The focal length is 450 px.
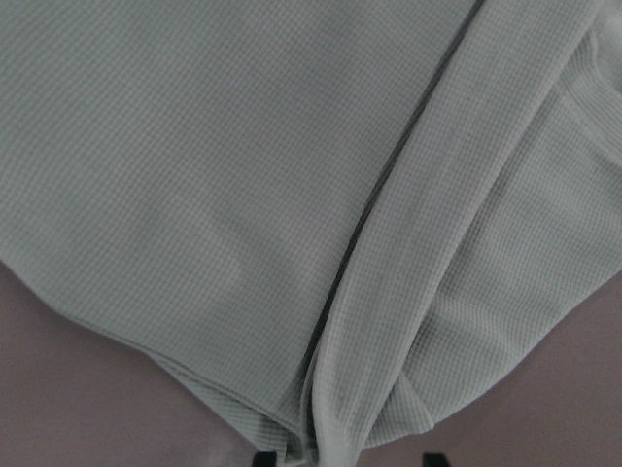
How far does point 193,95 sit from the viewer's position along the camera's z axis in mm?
170

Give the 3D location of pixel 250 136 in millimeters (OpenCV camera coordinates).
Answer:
(-24, -37, 175)

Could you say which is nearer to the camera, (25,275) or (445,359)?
(25,275)

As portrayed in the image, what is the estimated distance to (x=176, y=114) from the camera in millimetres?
169

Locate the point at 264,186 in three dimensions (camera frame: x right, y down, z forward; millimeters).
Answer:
(-19, -18, 176)

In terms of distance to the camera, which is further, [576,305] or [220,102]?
[576,305]

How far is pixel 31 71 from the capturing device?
152 millimetres

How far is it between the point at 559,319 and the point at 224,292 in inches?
5.65

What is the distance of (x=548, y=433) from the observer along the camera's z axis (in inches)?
7.94

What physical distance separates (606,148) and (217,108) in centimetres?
16.7

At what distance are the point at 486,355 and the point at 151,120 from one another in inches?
6.45

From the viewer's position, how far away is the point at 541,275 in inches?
7.60

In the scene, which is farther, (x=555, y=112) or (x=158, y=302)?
(x=555, y=112)

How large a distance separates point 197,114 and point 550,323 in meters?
0.171

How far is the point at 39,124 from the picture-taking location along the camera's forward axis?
0.154 metres

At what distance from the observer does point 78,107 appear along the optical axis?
0.515 feet

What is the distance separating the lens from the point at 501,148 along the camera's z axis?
0.604 feet

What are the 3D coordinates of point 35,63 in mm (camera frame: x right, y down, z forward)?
(-94, -57, 153)

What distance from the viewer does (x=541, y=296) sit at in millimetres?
193

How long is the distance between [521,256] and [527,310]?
0.024 meters

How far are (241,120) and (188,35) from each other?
0.119 ft
